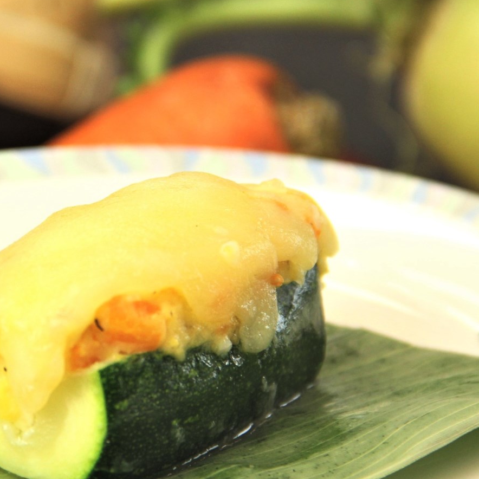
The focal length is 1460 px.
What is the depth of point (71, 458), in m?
0.224
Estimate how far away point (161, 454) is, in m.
0.231
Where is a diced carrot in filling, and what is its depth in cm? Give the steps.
Location: (119, 332)
Opposite edges: (66, 360), (162, 311)
Size in the image = √((162 - 66)² + (360 - 311)²) = 108 px
Physical size ≈ 1.7 cm
Distance = focal length · physical size / size in the image = 1460 · 1.7 / 108 = 23.0 cm
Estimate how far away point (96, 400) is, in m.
0.221
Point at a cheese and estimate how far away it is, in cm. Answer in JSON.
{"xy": [149, 264], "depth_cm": 22.6}
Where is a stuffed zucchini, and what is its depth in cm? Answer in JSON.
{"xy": [142, 329], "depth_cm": 22.4}
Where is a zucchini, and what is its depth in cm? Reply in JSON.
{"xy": [151, 405], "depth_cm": 22.6}
